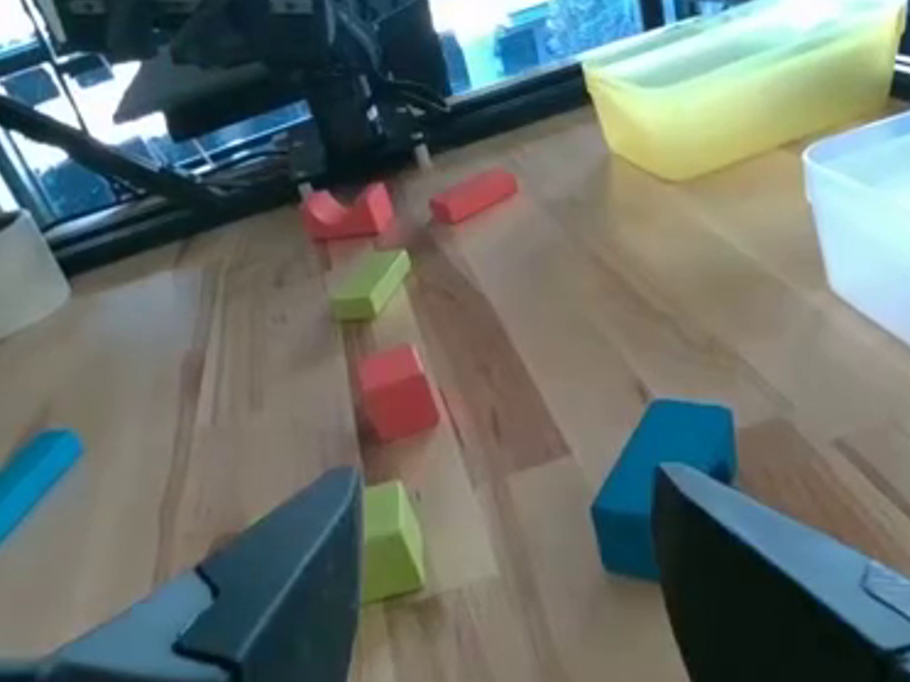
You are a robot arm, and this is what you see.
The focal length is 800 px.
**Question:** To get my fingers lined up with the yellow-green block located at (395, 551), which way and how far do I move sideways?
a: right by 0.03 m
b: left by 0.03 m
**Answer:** b: left by 0.03 m

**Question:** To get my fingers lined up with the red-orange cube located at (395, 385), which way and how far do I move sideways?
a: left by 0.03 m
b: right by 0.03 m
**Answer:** a: left by 0.03 m

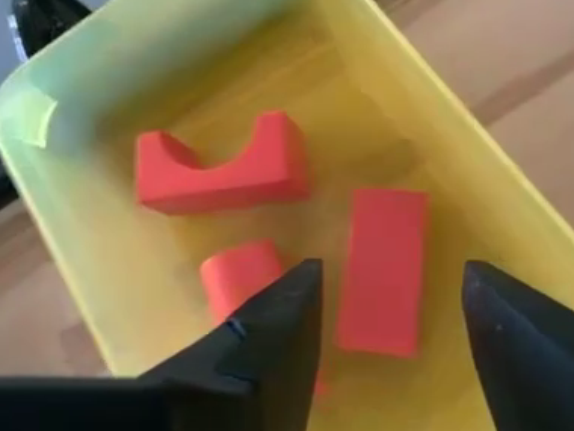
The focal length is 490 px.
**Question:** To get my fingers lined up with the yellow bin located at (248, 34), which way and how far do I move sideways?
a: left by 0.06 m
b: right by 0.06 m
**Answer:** a: left by 0.06 m

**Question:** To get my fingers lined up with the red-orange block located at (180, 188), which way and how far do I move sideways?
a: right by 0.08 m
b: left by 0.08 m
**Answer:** b: left by 0.08 m

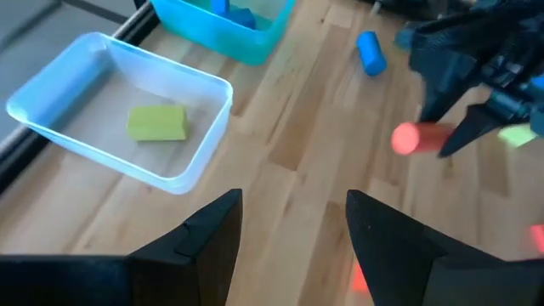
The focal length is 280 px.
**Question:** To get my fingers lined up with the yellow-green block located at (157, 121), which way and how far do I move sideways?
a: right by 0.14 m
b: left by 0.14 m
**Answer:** b: left by 0.14 m

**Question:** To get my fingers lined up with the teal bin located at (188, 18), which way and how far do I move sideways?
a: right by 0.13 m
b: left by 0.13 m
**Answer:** b: left by 0.13 m

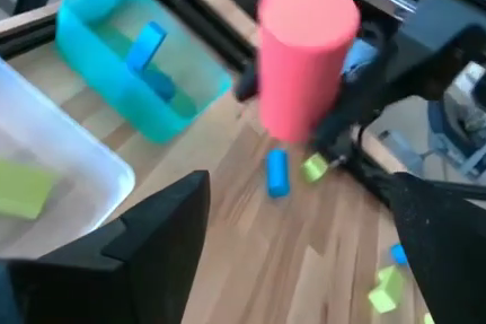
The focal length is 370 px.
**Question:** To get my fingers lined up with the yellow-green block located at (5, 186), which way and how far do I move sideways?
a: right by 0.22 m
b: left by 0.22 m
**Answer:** b: left by 0.22 m

